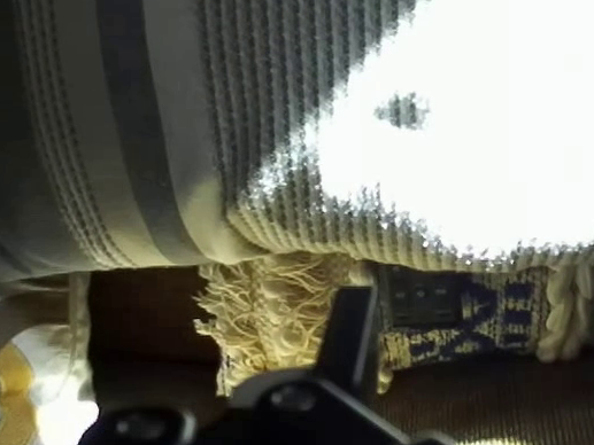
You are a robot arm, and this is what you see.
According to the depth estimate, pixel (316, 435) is 0.109 m from the camera.
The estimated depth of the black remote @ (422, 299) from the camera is 0.514 m.
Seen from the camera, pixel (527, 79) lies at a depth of 0.343 m.
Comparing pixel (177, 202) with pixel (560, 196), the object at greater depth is pixel (177, 202).
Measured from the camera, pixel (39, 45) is 0.420 m away.
